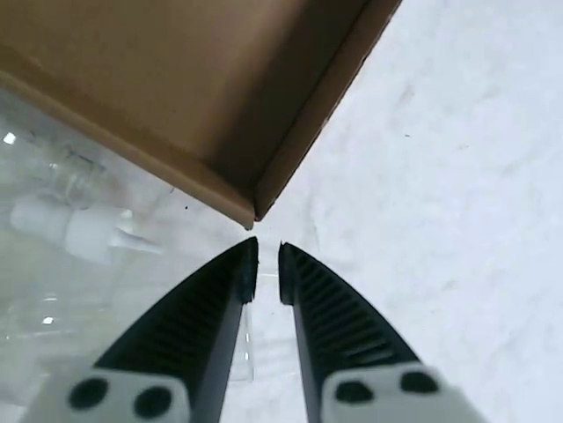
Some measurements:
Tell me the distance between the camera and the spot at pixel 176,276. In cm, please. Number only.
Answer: 17
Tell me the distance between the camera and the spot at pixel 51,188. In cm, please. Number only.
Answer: 16
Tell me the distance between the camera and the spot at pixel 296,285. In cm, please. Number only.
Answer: 11
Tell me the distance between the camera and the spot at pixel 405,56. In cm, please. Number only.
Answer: 17
